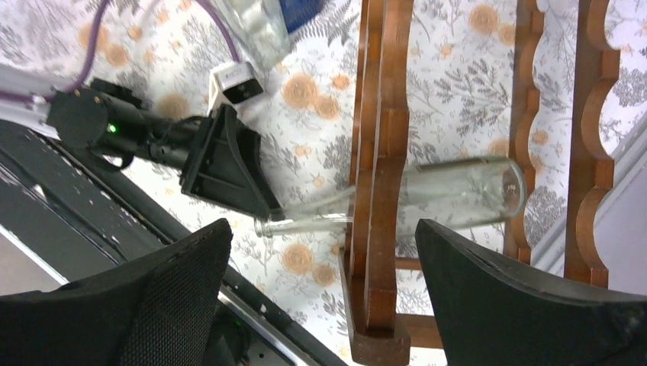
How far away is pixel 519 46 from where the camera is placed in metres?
0.43

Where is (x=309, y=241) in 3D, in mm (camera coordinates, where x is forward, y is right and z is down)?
(437, -23, 72)

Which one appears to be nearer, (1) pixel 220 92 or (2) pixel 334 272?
(1) pixel 220 92

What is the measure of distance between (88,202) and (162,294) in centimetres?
44.4

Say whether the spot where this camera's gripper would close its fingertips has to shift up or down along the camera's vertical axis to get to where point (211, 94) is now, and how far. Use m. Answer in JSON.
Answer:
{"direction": "up", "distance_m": 0.121}

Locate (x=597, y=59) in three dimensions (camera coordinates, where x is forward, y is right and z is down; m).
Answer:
(0.294, 0.244, -0.115)

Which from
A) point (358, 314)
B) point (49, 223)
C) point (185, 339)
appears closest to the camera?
point (185, 339)

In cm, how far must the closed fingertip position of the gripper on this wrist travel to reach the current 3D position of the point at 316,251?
29.5

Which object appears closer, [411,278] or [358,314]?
[358,314]

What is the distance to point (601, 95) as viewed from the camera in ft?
0.98

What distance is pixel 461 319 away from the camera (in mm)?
102

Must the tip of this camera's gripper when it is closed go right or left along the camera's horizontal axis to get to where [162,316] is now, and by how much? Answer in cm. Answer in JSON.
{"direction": "left", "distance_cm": 4.3}

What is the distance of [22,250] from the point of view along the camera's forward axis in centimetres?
43.4

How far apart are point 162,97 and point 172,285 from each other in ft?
1.37

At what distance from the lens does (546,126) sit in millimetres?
438

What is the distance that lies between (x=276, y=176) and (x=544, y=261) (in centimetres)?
37.4

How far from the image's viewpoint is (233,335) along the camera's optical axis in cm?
39.5

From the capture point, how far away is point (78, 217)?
436 mm

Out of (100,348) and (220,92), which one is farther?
(220,92)

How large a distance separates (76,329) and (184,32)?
474mm

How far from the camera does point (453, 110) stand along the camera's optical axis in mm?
439

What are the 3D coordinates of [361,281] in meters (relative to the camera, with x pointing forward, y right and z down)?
(0.255, 0.027, 0.073)

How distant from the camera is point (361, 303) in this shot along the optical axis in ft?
0.69

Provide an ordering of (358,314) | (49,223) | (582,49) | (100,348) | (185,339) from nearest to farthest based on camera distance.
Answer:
(100,348)
(185,339)
(358,314)
(582,49)
(49,223)

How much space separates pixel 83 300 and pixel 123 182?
0.44m

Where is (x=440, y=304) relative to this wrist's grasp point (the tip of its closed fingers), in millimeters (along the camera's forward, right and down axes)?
(-29, 43, 25)

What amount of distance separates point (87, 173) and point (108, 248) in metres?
0.10
